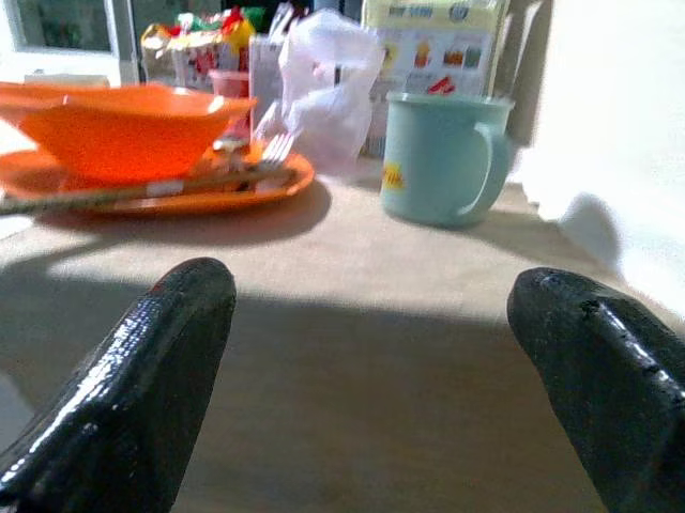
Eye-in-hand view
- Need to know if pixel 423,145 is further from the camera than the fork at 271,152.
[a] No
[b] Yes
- a
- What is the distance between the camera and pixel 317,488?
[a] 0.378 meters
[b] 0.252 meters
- b
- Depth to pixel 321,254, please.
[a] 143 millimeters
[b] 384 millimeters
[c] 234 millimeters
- c
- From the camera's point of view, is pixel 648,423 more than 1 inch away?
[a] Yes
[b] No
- a
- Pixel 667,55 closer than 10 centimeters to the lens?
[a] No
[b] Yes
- a
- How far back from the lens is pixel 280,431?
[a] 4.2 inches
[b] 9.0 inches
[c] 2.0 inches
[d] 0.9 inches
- b
